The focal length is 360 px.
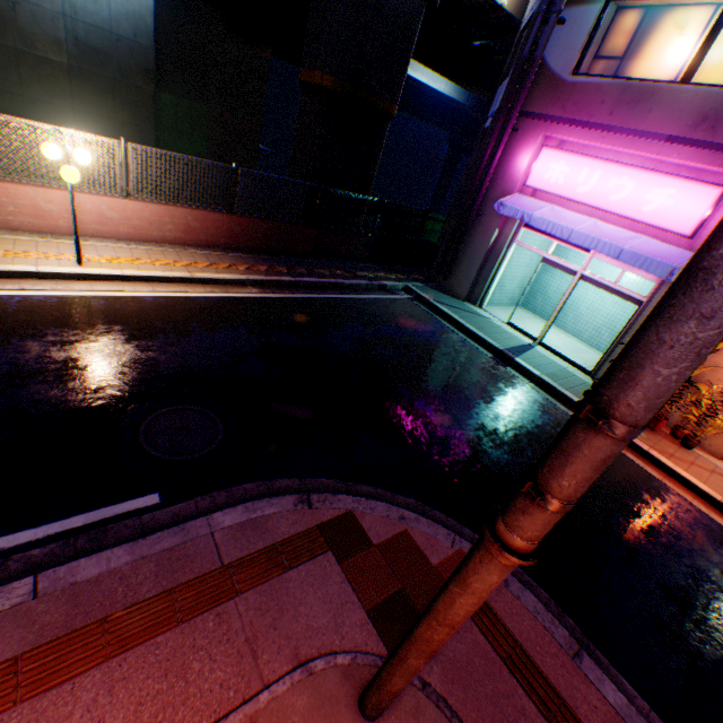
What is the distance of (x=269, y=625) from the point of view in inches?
126

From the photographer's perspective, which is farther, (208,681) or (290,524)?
(290,524)

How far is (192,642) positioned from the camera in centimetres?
296

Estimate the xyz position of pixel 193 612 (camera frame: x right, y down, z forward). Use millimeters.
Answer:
(-1446, 2166, 3115)

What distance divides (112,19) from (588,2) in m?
16.9

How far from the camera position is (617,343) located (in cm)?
979

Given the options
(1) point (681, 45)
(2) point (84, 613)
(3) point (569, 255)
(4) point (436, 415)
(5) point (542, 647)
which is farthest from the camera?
(3) point (569, 255)

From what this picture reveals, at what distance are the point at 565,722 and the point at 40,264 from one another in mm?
10349

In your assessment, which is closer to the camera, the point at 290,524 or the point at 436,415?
the point at 290,524

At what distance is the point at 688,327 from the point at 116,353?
22.8ft

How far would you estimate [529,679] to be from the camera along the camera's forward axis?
11.2 ft

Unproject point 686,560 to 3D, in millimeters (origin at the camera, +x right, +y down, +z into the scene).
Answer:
(5078, 3118, 5652)

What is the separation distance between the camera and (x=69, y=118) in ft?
49.5

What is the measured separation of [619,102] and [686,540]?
9861 mm

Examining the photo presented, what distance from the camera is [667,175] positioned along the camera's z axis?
27.6 feet

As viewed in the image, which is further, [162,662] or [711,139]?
[711,139]

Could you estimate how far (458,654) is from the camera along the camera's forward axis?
344 centimetres

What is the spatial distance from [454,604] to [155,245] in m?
10.4

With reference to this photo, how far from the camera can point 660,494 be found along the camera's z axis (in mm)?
6957

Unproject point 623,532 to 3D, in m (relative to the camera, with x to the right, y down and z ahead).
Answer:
(4.18, 2.74, 5.78)

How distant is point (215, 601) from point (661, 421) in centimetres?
996

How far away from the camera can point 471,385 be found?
27.7 feet

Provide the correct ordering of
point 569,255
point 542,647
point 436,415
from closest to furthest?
1. point 542,647
2. point 436,415
3. point 569,255
